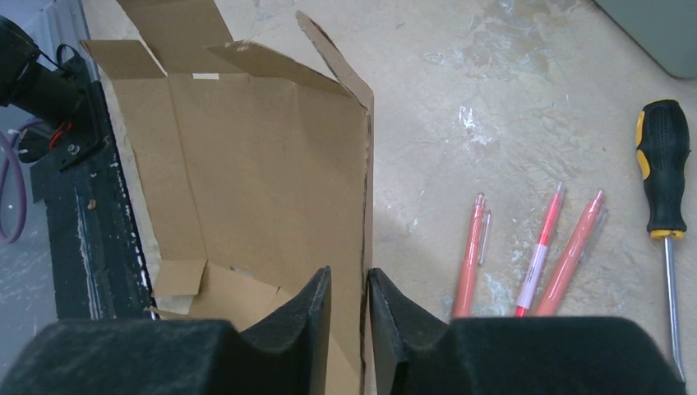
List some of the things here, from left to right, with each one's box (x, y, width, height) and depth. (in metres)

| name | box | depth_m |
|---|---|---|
| pink pen | [452, 193, 39, 125] | 0.283 |
| pink pen | [515, 183, 50, 134] | 0.259 |
| pink pen | [535, 189, 72, 127] | 0.261 |
| black yellow screwdriver | [636, 100, 54, 282] | 0.247 |

